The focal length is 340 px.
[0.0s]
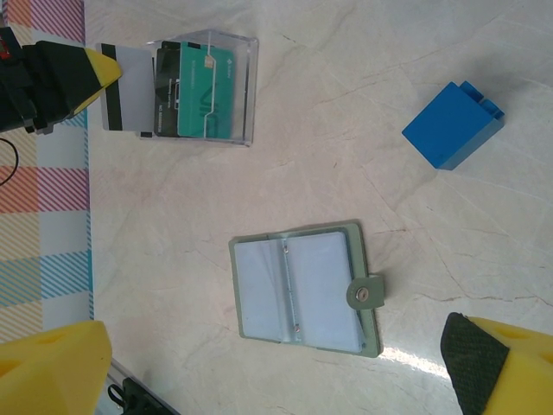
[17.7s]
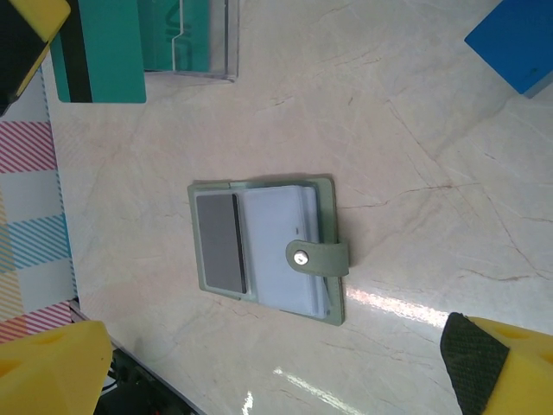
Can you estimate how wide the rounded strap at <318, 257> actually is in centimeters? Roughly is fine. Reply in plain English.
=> Maybe 2 centimeters.
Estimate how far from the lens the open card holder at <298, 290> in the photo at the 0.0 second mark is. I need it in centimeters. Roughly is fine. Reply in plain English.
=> About 30 centimeters.
